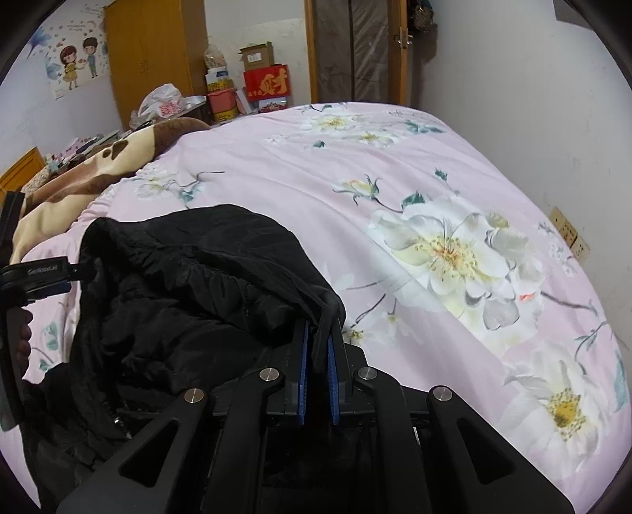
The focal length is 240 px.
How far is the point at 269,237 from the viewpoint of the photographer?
0.18 metres

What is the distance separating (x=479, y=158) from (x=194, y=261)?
1.771 feet

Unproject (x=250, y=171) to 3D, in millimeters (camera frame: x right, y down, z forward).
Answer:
(-125, -184, 437)

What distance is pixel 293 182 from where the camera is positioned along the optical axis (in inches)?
15.35

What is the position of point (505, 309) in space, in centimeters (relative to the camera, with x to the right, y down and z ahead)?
(18.0, 4.2, 17.6)

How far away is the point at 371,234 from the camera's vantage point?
28.2 centimetres

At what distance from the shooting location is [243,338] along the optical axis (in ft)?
0.55

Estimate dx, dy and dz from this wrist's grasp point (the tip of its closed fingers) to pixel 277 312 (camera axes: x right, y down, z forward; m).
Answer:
(-0.025, -0.007, 0.023)

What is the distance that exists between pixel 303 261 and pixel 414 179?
0.908 feet

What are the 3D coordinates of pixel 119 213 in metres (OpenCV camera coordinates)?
(-0.386, -0.103, 0.360)

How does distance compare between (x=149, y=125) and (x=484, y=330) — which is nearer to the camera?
(x=484, y=330)

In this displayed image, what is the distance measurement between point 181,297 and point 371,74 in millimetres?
2853

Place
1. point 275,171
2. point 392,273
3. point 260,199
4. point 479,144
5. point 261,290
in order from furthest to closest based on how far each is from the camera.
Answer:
point 479,144 > point 275,171 > point 260,199 > point 392,273 > point 261,290

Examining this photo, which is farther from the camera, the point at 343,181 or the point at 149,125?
the point at 149,125

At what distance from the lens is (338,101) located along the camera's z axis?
2226 mm

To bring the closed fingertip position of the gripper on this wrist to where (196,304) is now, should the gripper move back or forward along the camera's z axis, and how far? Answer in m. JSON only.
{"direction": "forward", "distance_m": 0.052}

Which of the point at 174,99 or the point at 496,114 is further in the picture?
the point at 174,99

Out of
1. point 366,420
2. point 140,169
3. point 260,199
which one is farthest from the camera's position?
point 140,169

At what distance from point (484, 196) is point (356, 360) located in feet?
1.11

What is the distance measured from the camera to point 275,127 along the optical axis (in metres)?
0.64

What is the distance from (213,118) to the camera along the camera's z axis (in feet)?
5.67

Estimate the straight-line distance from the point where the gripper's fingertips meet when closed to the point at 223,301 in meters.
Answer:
0.08

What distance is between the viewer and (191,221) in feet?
0.70

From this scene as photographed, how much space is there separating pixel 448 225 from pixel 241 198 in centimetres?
30.7

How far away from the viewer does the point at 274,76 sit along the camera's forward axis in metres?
1.68

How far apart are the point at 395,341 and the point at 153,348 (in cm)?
21.4

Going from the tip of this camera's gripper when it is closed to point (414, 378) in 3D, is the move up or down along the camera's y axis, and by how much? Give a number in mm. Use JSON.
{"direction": "down", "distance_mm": 56}
